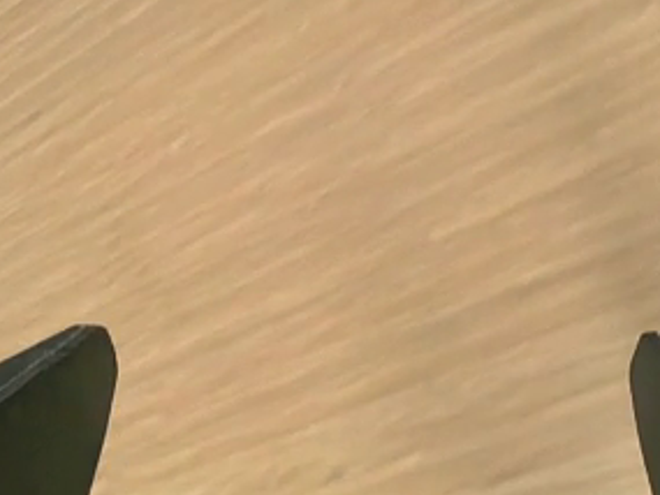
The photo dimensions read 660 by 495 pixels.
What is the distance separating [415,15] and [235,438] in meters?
0.222

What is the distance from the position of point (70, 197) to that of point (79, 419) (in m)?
0.414

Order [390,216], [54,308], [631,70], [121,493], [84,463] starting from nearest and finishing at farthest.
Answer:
[84,463], [631,70], [390,216], [121,493], [54,308]

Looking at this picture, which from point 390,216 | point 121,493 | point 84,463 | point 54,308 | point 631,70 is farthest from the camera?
point 54,308

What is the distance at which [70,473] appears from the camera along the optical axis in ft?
0.437

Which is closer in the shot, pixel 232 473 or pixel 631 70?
pixel 631 70

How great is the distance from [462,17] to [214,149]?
148 millimetres

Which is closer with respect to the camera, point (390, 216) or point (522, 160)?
point (522, 160)

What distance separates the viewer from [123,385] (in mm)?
489

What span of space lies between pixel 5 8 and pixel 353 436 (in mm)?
367

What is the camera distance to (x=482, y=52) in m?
0.405

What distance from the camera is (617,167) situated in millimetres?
364

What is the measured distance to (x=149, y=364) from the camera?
0.482m

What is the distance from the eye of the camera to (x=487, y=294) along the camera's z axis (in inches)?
15.25

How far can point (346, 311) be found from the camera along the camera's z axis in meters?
0.423

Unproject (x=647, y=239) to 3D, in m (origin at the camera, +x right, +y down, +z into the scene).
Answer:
(0.126, -0.003, 0.354)

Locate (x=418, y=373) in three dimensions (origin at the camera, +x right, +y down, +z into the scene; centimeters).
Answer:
(3.9, 5.6, 40.0)

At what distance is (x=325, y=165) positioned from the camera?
0.441m

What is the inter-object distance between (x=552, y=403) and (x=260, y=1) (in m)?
0.256

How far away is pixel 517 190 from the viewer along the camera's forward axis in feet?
1.268

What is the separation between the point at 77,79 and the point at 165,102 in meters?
0.074

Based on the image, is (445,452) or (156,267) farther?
(156,267)

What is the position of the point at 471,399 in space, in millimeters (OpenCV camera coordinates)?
(60, 65, 385)
